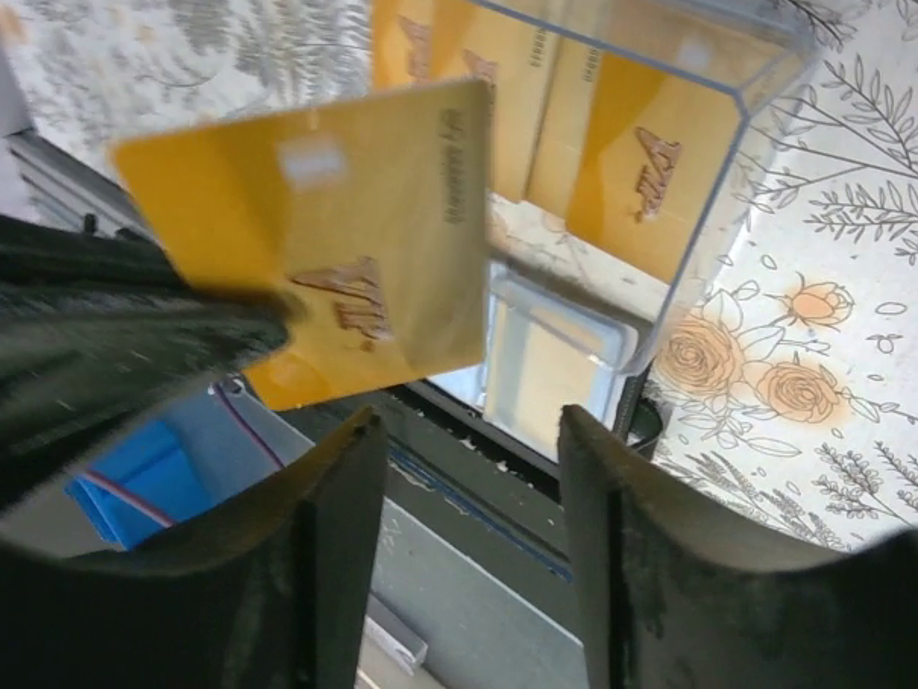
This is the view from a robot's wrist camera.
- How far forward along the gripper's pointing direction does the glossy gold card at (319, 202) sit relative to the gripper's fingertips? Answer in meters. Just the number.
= 0.007
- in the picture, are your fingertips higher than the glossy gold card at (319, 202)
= no
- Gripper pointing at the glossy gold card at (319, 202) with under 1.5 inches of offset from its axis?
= no
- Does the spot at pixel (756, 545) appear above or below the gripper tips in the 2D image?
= below
